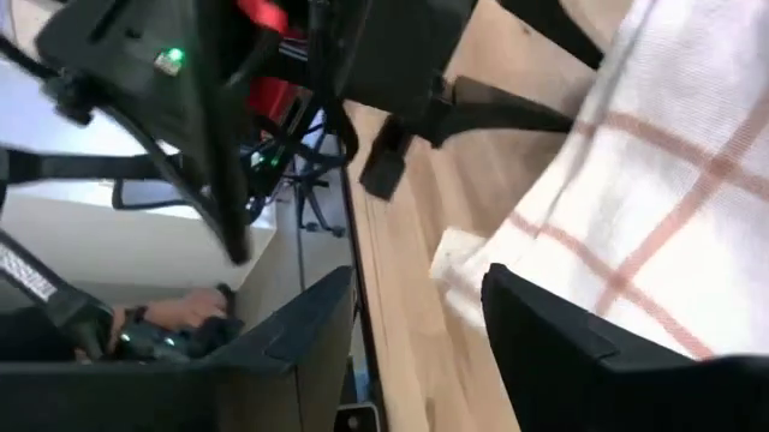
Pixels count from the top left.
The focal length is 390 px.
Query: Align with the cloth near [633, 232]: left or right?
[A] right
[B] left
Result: [A]
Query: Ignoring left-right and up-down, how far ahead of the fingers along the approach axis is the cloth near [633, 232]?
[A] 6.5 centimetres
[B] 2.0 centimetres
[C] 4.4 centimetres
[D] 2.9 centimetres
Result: [A]
